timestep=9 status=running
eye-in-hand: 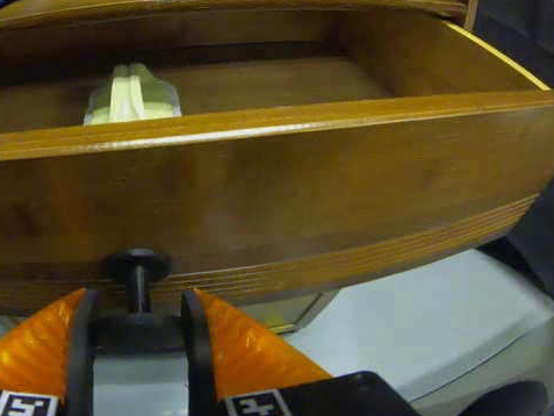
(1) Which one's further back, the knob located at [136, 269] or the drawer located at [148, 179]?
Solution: The knob sits farther back.
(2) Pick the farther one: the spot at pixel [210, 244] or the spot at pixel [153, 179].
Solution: My answer is the spot at pixel [210, 244].
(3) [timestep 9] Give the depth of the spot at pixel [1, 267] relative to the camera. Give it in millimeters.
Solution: Approximately 126 mm.
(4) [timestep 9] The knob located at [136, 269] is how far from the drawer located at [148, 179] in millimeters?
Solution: ~45 mm
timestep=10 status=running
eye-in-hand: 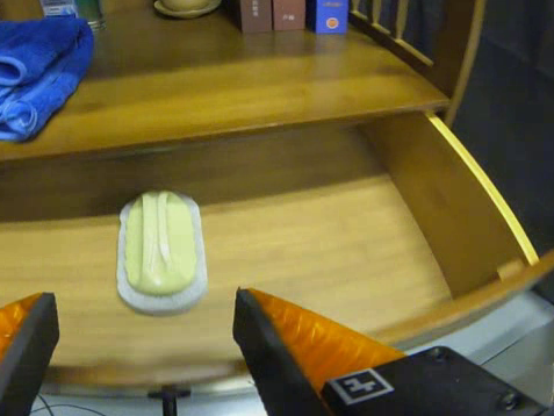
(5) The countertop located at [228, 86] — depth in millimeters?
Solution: 314 mm, roughly.
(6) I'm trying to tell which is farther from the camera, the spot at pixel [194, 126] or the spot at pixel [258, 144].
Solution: The spot at pixel [258, 144] sits farther back.
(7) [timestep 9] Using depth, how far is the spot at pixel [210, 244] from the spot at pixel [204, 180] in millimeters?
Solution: ~37 mm
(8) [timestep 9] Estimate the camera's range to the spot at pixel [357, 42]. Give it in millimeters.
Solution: Around 382 mm.
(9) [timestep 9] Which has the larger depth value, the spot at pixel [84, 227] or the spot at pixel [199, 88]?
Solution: It's the spot at pixel [199, 88].
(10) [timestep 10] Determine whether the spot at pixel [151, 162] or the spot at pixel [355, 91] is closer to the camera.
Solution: Looks like the spot at pixel [355, 91].
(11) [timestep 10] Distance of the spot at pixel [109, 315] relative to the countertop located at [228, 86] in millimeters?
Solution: They're about 249 mm apart.
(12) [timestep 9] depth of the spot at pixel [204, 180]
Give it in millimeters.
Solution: Its depth is about 119 mm.
